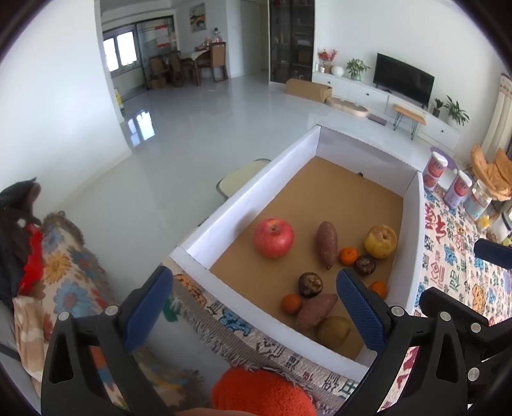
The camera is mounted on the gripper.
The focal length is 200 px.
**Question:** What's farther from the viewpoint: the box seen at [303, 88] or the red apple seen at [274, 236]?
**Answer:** The box

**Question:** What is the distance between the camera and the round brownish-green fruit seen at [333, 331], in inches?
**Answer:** Roughly 8.6 inches

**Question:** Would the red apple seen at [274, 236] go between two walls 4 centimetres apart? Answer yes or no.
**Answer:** No

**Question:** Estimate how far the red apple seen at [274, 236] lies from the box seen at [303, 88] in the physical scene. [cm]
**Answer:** Roughly 280.9 centimetres

